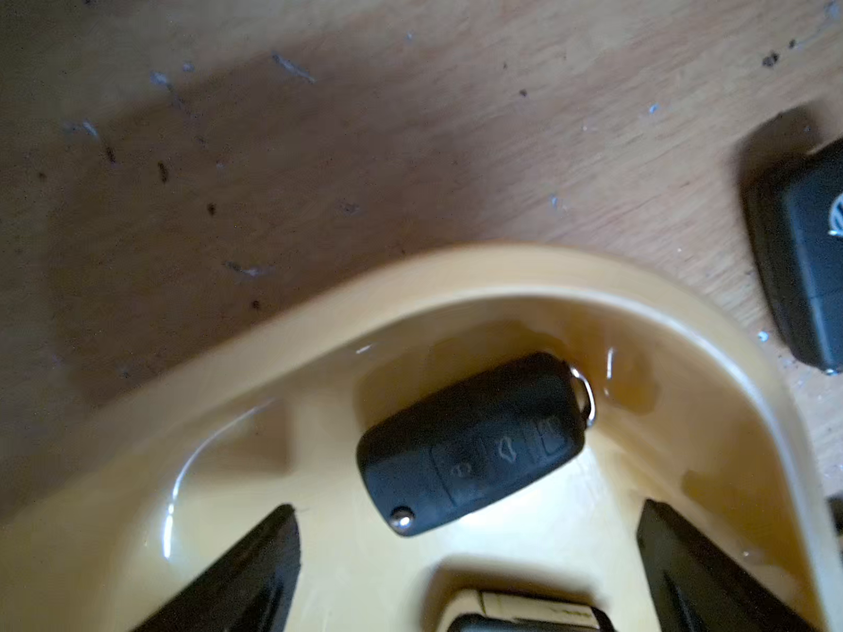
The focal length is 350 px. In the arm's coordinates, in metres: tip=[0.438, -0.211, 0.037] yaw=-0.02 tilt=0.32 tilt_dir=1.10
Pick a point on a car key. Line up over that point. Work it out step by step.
Car key: pixel (486, 435)
Going straight down, the gripper lands at: (464, 513)
Gap right in the image ≈ 0.006 m
Gap up in the image ≈ 0.021 m
Image right, in the arm's axes = (cos(yaw), sin(yaw)) = (cos(-0.02), sin(-0.02)) = (1.000, -0.020)
Image up, in the arm's axes = (-sin(yaw), cos(yaw)) = (0.020, 1.000)
Move = gap right * image right + gap up * image up = 0.006 * (1.000, -0.020) + 0.021 * (0.020, 1.000) = (0.006, 0.021) m
Goal = tip + move = (0.438, -0.211) + (0.006, 0.021) = (0.444, -0.190) m
Distance to move = sqrt(0.006^2 + 0.021^2) = 0.022 m
Already lined up (within 0.02 m)? 0.022 >= 0.02, so no
